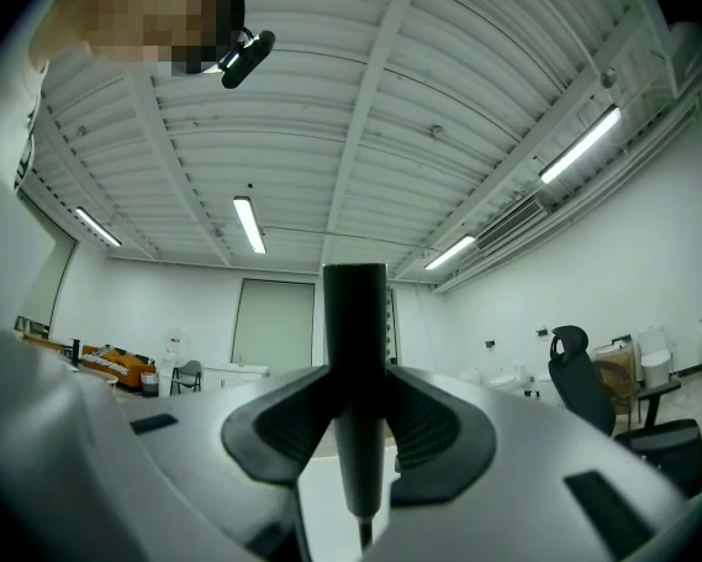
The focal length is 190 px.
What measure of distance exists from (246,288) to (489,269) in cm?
516.1

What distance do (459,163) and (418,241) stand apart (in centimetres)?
168.3

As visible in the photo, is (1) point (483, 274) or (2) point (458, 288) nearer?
(1) point (483, 274)

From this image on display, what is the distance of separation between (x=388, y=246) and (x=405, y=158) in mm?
1841

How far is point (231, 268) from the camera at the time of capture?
3739 mm

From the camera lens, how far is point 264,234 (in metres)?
2.99

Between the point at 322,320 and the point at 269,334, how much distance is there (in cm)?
111.3

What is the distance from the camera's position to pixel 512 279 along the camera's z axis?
9.282ft

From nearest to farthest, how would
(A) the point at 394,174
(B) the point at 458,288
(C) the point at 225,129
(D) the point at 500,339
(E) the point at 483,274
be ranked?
(C) the point at 225,129, (A) the point at 394,174, (D) the point at 500,339, (E) the point at 483,274, (B) the point at 458,288

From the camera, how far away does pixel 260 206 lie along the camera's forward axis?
238.3 centimetres

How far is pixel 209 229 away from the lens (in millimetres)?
2510

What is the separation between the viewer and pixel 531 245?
2379 mm

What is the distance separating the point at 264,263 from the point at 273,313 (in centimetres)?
107.1

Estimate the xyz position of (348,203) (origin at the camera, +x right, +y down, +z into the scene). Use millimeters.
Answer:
(-38, -1061, 2419)

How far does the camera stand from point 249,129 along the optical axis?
135.6 cm

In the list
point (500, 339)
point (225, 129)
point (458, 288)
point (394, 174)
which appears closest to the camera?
point (225, 129)

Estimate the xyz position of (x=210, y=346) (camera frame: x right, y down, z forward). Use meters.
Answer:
(-2.727, 1.287, 3.065)

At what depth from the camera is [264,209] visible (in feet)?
7.98

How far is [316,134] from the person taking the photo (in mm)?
1486

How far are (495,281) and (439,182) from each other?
2522 mm

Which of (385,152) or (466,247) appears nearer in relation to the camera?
(385,152)

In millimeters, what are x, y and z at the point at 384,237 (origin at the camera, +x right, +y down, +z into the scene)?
(587, -761, 3198)

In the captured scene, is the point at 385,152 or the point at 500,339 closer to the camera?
the point at 385,152
